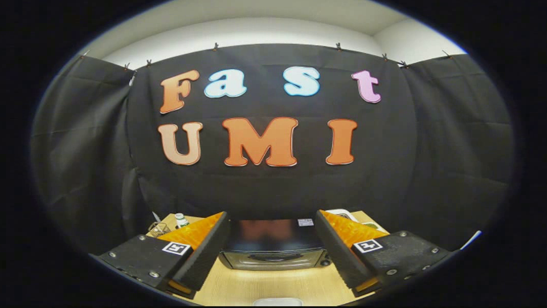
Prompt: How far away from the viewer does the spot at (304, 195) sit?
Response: 91.5 cm.

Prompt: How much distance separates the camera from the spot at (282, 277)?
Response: 39.8 cm.

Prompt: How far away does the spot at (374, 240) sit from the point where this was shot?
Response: 7.3 cm.

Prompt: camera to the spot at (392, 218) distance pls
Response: 92.9 cm.

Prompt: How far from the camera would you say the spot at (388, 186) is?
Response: 88.8 cm.

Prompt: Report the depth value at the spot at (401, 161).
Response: 84.7 cm.

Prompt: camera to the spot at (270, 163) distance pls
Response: 88.2 cm.

